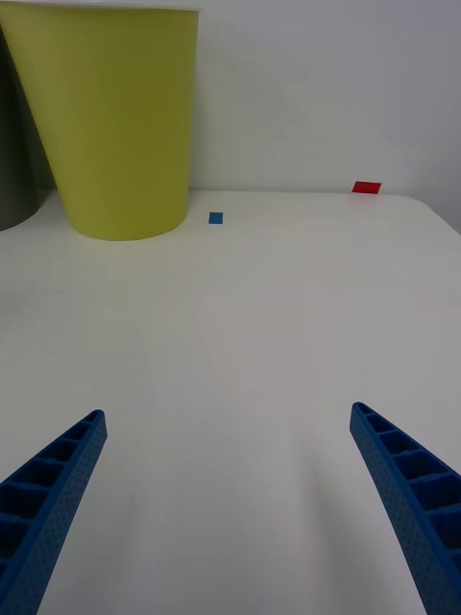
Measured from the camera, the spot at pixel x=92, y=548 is 19.2 cm away.
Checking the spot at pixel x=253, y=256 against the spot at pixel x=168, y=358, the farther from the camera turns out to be the spot at pixel x=253, y=256.
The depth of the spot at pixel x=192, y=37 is 37.5 cm.
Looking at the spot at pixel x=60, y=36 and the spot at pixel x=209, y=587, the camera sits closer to the spot at pixel x=209, y=587.
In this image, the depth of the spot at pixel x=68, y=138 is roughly 38.1 cm.
